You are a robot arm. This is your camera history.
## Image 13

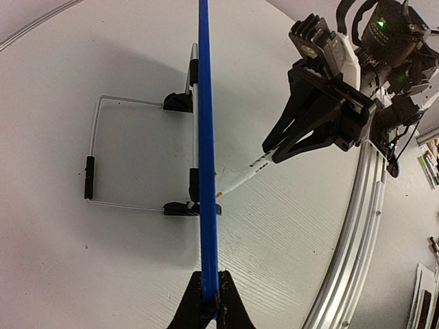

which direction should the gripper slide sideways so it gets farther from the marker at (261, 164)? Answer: left
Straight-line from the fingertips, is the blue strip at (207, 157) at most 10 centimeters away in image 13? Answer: yes
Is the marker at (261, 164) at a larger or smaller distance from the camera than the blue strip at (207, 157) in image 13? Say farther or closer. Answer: farther
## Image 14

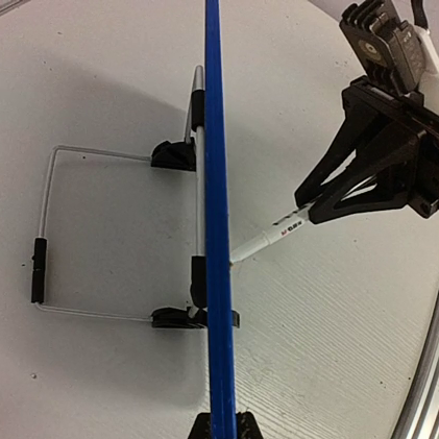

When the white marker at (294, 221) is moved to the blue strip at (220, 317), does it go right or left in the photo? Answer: left
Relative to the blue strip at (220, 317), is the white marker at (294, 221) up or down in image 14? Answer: up
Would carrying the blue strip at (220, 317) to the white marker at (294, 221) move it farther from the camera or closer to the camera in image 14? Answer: farther
